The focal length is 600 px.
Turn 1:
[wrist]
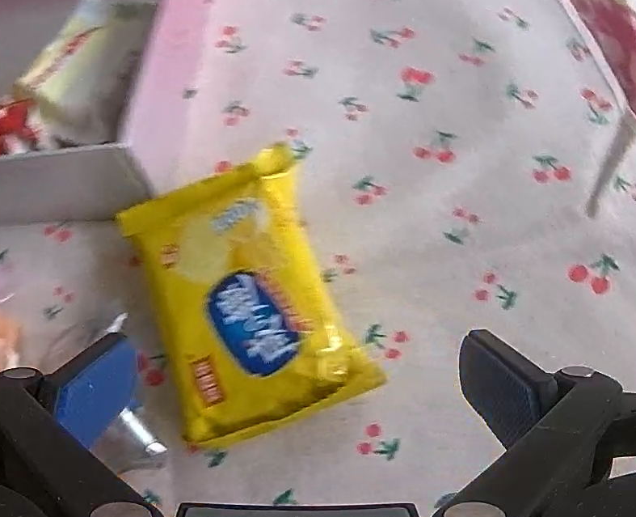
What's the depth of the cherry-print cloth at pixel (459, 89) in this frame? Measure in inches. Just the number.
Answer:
8.9
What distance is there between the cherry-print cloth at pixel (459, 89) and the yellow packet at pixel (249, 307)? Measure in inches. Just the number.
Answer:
4.8
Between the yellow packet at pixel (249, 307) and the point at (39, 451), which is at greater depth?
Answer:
yellow packet at pixel (249, 307)
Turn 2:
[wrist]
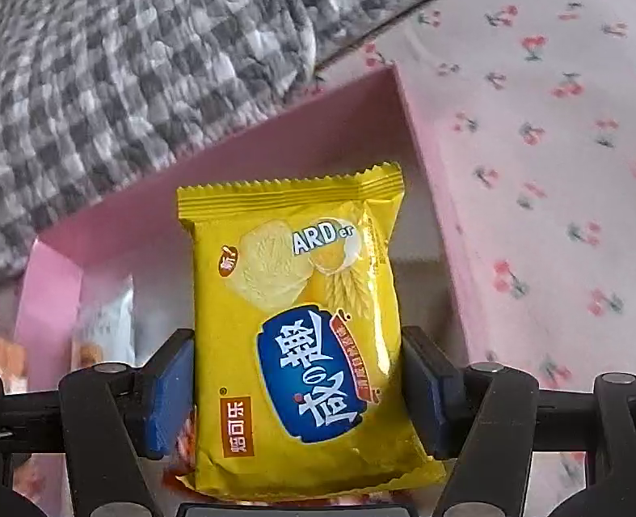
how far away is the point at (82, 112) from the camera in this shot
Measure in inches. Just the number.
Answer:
14.3
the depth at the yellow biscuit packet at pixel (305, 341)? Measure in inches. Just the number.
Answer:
5.0
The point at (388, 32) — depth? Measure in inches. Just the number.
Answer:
12.4
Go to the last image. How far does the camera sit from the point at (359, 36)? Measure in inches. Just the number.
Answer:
12.6
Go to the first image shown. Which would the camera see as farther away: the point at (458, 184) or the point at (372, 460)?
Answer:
point at (458, 184)
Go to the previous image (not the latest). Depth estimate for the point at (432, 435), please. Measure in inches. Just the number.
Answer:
6.8
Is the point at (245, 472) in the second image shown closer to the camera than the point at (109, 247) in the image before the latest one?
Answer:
Yes
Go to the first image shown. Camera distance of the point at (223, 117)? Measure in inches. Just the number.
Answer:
9.4
